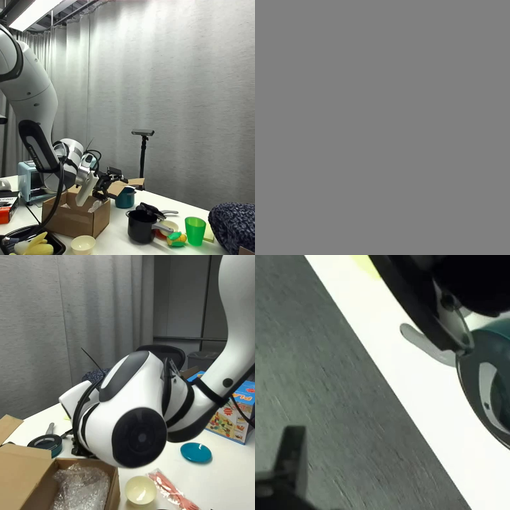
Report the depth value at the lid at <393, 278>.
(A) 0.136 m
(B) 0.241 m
B
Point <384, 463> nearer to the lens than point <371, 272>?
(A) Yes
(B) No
B
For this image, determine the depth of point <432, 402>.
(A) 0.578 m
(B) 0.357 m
A
